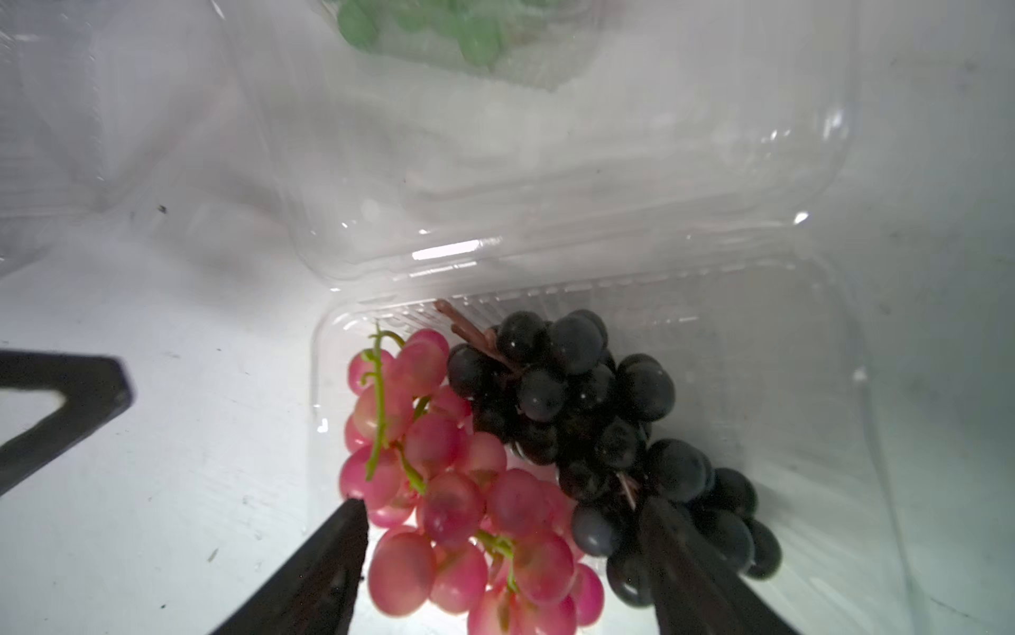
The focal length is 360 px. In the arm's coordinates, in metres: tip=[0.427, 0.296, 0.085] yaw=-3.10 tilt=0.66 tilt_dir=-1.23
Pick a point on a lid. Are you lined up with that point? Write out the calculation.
Lid: at (548, 181)
Going straight down, the gripper lands at: (513, 504)
Offset right in the image ≈ 0.006 m
Offset up in the image ≈ 0.122 m
Image right, in the arm's axes = (cos(yaw), sin(yaw)) = (cos(-3.10), sin(-3.10)) = (-0.999, -0.042)
Image up, in the arm's axes = (-sin(yaw), cos(yaw)) = (0.042, -0.999)
Move = offset right * image right + offset up * image up = 0.006 * (-0.999, -0.042) + 0.122 * (0.042, -0.999) = (-0.001, -0.122) m
New position = tip + move = (0.427, 0.296) + (-0.001, -0.122) = (0.426, 0.174) m
Length of the move = sqrt((-0.001)^2 + (-0.122)^2) = 0.122 m
Lined up (within 0.02 m)? 0.122 >= 0.02, so no
